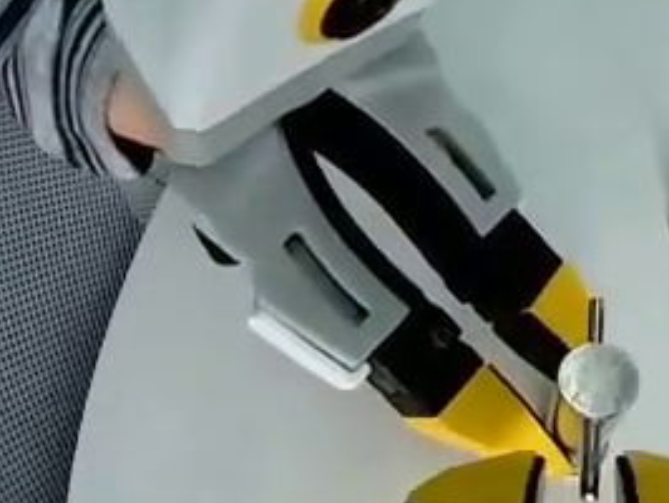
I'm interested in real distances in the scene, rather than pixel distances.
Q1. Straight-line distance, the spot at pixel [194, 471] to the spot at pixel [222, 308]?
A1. 7.0 centimeters

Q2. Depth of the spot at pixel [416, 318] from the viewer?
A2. 13.0 centimeters

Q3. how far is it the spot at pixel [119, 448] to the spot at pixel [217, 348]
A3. 6.5 centimeters

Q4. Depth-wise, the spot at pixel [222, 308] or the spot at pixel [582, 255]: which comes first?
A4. the spot at pixel [582, 255]

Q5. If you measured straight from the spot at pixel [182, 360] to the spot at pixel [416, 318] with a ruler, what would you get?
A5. 12.9 centimeters

